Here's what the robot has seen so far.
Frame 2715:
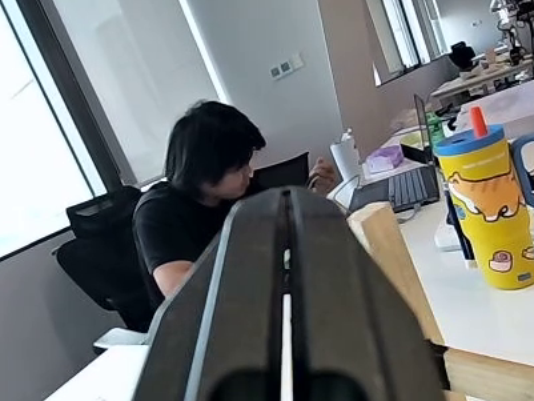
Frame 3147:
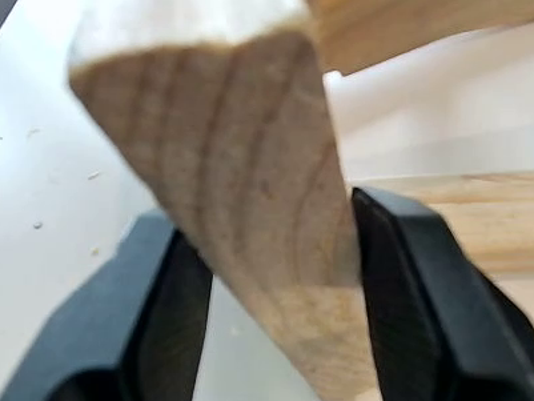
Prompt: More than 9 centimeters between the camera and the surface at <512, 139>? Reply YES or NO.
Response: YES

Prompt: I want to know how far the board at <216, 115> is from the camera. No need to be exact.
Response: 5 centimeters

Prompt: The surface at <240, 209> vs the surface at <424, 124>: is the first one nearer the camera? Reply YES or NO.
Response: YES

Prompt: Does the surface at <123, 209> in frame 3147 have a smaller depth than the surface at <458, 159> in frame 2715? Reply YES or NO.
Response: YES

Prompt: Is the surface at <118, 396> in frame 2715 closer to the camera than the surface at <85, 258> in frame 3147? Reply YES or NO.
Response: NO

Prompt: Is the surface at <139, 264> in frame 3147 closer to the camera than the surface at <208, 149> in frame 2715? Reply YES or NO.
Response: YES

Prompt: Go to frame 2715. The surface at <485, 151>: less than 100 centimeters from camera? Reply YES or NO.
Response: YES

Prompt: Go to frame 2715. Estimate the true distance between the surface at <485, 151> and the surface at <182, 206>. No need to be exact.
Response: 76 centimeters

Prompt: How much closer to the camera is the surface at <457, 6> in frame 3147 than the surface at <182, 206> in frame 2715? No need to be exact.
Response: 96 centimeters

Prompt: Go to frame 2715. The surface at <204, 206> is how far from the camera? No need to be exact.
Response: 109 centimeters

